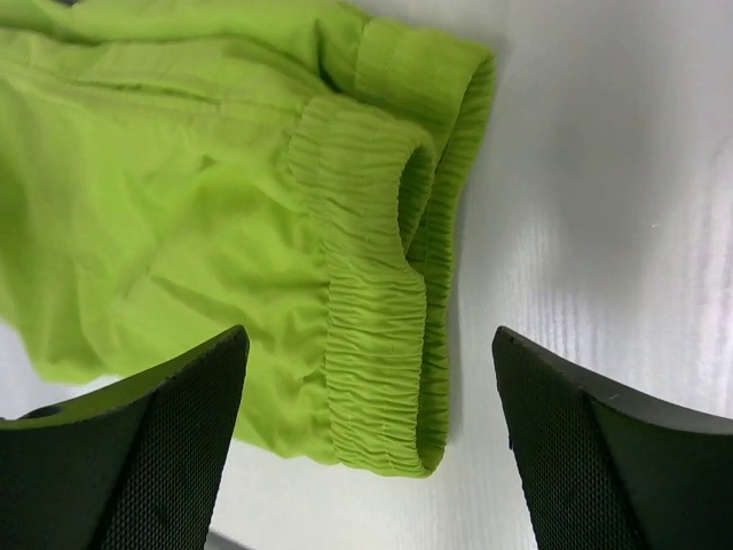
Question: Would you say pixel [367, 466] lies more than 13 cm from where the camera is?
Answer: Yes

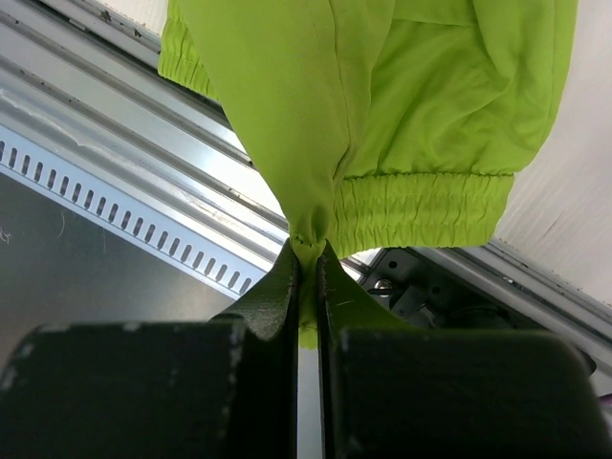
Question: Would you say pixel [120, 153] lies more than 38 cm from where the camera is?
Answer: No

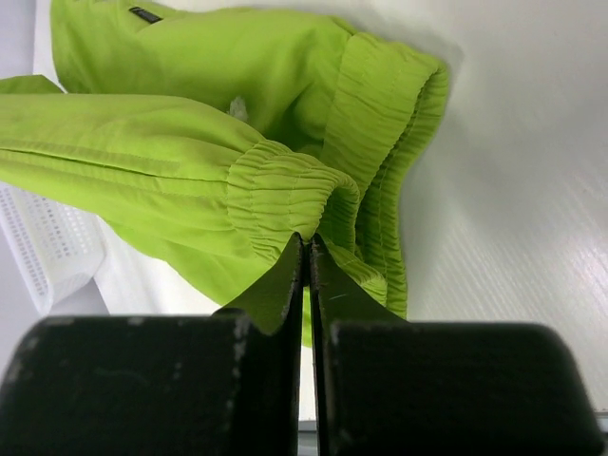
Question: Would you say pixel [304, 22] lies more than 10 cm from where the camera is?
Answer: Yes

